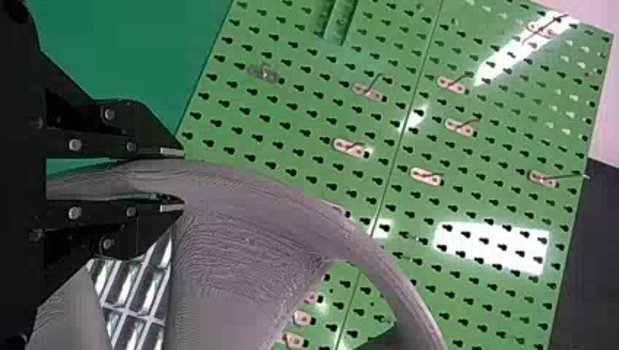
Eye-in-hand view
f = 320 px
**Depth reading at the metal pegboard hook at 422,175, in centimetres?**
74.9cm.

